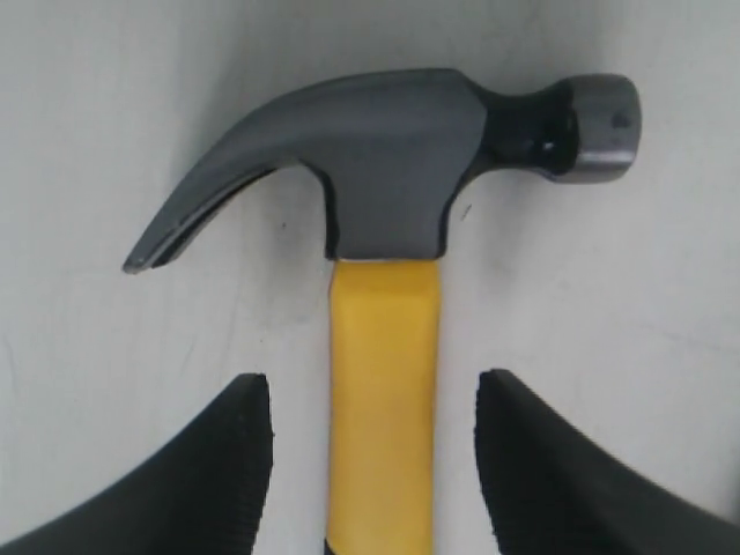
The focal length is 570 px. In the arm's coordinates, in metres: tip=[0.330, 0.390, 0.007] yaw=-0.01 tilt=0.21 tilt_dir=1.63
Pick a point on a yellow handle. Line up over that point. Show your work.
Yellow handle: pixel (384, 348)
Where the gripper would land: (374, 406)
Offset right in the picture ~ 0.002 m
Offset up in the picture ~ 0.013 m
Picture right, in the arm's axes = (cos(yaw), sin(yaw)) = (cos(-0.01), sin(-0.01)) = (1.000, -0.010)
Picture up, in the arm's axes = (-sin(yaw), cos(yaw)) = (0.010, 1.000)
Move = offset right * picture right + offset up * picture up = 0.002 * (1.000, -0.010) + 0.013 * (0.010, 1.000) = (0.002, 0.013) m
Target = tip + move = (0.330, 0.390) + (0.002, 0.013) = (0.332, 0.403) m
Distance to move = sqrt(0.002**2 + 0.013**2) = 0.013 m
Lined up already (within 0.02 m)? 0.013 < 0.02, so yes
